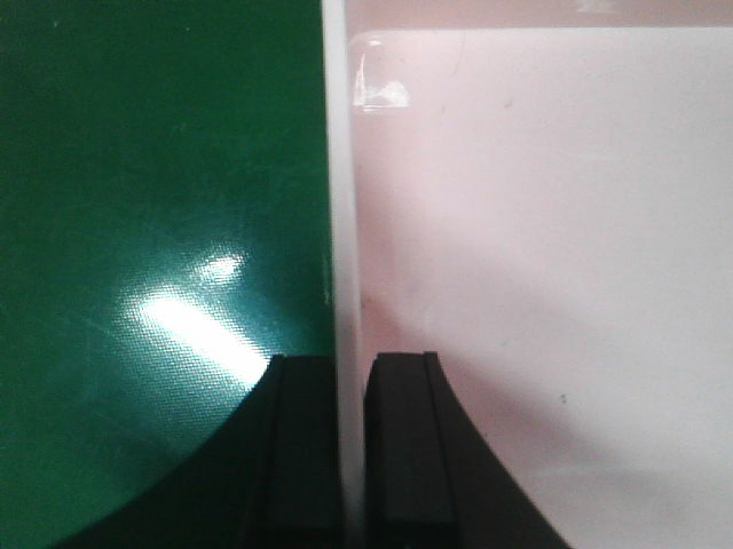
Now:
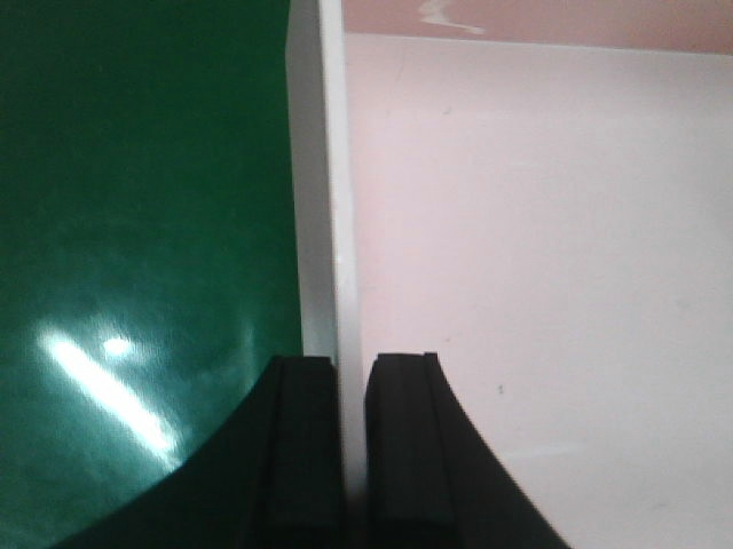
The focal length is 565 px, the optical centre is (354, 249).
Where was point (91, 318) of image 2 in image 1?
out of view
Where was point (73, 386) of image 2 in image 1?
out of view
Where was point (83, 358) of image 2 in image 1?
out of view
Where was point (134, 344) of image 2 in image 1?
out of view
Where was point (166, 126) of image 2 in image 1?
[48, 439]
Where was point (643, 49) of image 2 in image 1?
out of view
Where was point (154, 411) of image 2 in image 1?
out of view
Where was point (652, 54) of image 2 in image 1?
out of view
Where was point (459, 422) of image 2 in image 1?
on the gripper
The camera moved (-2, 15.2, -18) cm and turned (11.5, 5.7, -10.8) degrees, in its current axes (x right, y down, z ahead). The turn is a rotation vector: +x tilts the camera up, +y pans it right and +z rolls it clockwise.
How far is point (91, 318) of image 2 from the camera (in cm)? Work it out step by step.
In image 1: out of view, so can't triangulate
Depth ≈ 30.0 cm
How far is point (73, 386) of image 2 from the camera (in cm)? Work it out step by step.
In image 1: out of view, so can't triangulate
Depth ≈ 28.9 cm
